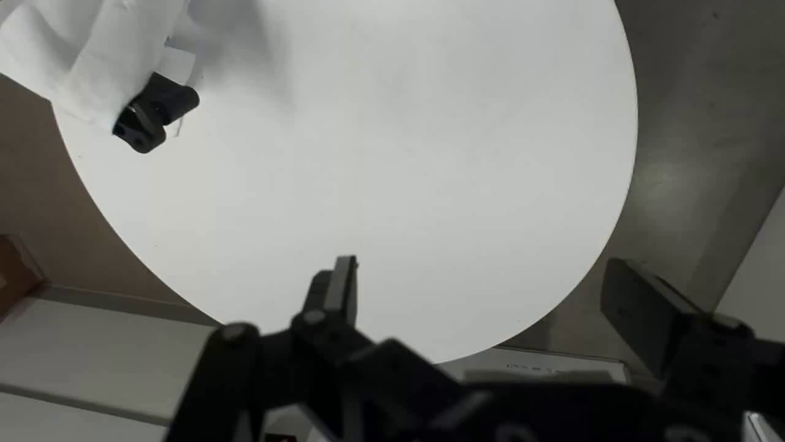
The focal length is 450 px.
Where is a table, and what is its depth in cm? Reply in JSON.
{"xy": [392, 153], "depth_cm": 65.9}
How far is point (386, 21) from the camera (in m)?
0.561
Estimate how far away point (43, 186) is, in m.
1.858
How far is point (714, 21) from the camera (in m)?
1.092
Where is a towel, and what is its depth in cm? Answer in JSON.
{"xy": [92, 62], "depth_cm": 40.8}
